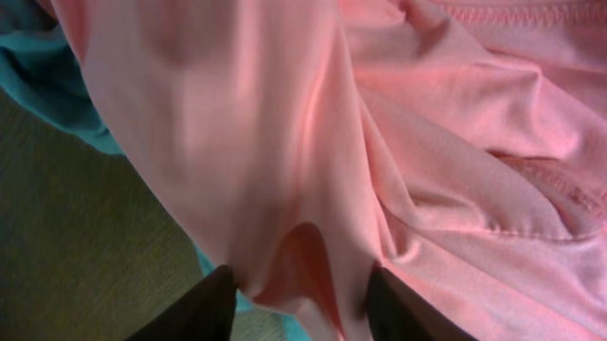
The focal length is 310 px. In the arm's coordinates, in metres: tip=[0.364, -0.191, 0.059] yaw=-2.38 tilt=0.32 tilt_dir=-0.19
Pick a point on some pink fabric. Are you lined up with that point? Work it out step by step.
Pink fabric: at (386, 121)
Where the gripper would land: (300, 282)
Offset right in the picture ≈ 0.025 m
Offset up in the picture ≈ 0.049 m
Picture right, in the arm's axes = (cos(yaw), sin(yaw)) = (cos(-2.38), sin(-2.38)) = (-0.724, -0.690)
Picture up, in the arm's axes = (-sin(yaw), cos(yaw)) = (0.690, -0.724)
Move = offset right × picture right + offset up × picture up = 0.025 × (-0.724, -0.690) + 0.049 × (0.690, -0.724) = (0.016, -0.053) m
New position = tip + move = (0.364, -0.191) + (0.016, -0.053) = (0.380, -0.244) m
Distance to move = √(0.016² + (-0.053)²) = 0.055 m
Lined up (within 0.02 m)? 0.055 ≥ 0.02, so no
